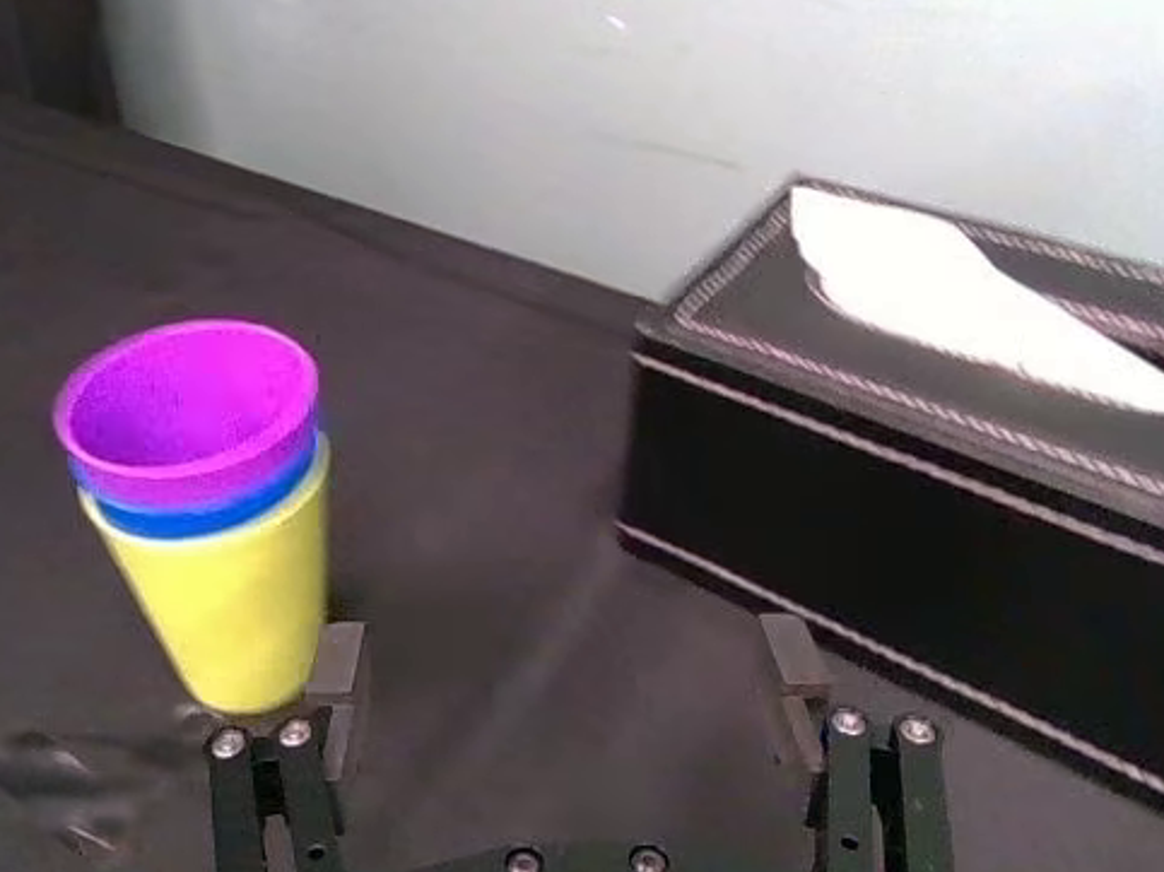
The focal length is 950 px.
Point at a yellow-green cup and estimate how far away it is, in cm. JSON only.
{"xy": [237, 601], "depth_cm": 24.9}
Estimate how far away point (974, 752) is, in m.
0.272
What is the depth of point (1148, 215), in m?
0.544
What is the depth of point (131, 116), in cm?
111.1
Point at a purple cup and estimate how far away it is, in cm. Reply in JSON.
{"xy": [189, 405], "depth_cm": 27.1}
